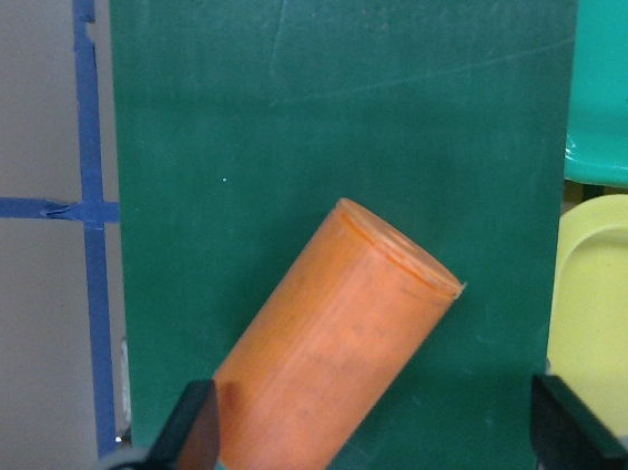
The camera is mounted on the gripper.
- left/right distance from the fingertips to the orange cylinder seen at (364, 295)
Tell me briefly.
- Should be 0.3 centimeters left.
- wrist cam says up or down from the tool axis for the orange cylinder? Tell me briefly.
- Go up to aim at the orange cylinder.
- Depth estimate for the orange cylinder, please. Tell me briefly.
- Roughly 13.6 centimeters.
